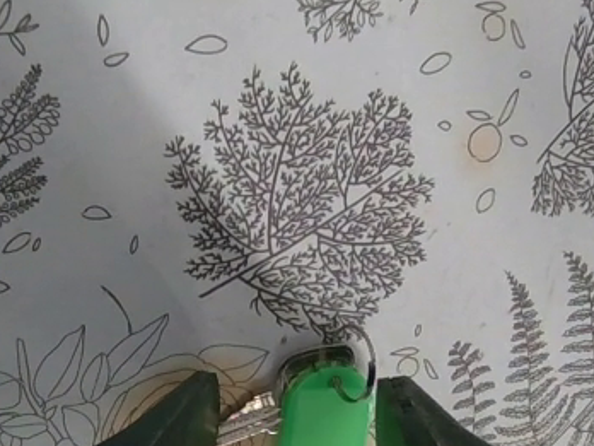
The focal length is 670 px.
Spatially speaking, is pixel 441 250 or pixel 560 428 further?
pixel 560 428

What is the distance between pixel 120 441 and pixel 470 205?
101 mm

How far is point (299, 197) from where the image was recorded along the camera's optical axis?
0.148 m

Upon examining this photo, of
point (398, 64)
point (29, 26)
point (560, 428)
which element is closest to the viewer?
point (29, 26)

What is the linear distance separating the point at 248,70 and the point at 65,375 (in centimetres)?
7.4

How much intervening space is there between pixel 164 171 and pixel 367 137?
45 millimetres

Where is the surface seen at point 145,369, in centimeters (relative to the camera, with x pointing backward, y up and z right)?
(-14.3, -3.2, -3.3)

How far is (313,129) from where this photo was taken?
0.147 m

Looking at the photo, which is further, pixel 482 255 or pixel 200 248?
pixel 482 255

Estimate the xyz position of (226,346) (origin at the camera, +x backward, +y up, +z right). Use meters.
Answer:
(-0.148, -0.028, -0.016)

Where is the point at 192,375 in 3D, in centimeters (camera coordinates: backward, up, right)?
(-14.7, -3.4, -2.4)

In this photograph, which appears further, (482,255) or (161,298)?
(482,255)

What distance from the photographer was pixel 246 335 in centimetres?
14.9

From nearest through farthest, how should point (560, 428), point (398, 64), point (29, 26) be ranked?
point (29, 26) → point (398, 64) → point (560, 428)

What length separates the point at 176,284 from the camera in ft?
0.468

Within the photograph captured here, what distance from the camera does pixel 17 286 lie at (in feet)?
0.435

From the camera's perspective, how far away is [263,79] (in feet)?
0.465

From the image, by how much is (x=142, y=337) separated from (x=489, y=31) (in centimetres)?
10.4

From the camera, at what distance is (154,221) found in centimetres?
13.9

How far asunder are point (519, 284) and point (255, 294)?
0.071m

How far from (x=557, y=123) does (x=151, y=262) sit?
0.339ft

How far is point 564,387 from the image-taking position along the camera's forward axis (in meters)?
0.181

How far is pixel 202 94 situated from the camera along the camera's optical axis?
0.138 meters
